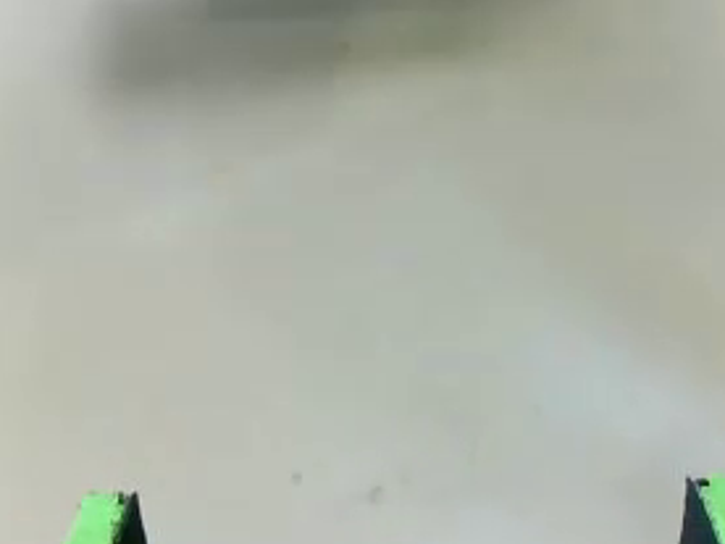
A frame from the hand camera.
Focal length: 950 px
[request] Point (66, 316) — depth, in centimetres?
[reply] 35.3 cm
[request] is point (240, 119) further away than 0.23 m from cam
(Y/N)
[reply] Y
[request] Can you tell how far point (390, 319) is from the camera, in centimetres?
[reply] 32.2 cm
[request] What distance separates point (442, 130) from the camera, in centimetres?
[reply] 36.2 cm
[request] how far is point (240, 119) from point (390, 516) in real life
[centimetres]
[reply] 18.1 cm
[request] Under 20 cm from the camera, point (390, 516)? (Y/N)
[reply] N
